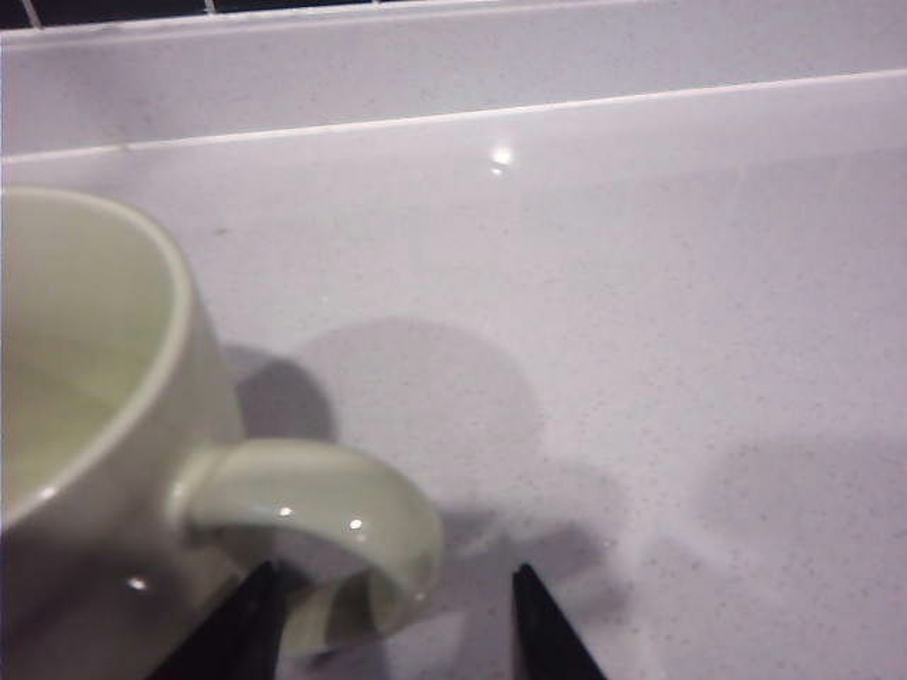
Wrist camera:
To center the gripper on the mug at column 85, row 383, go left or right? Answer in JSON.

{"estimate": "left"}

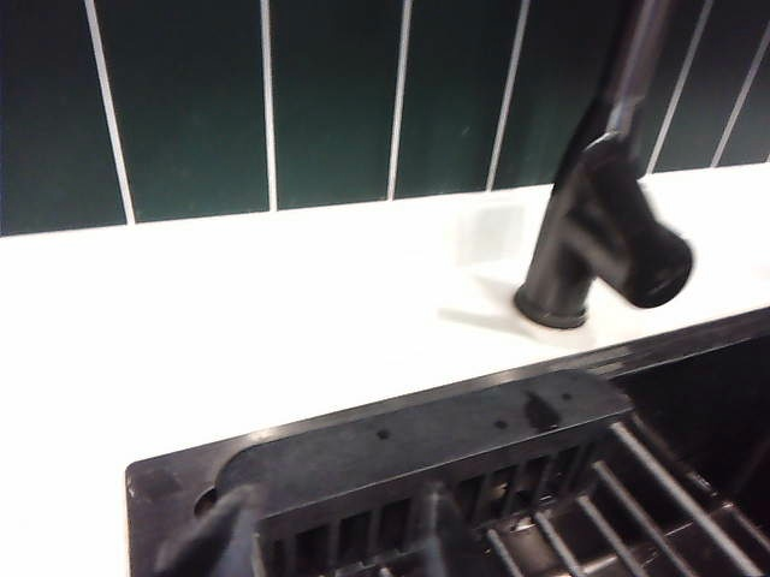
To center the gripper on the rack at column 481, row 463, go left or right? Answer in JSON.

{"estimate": "right"}

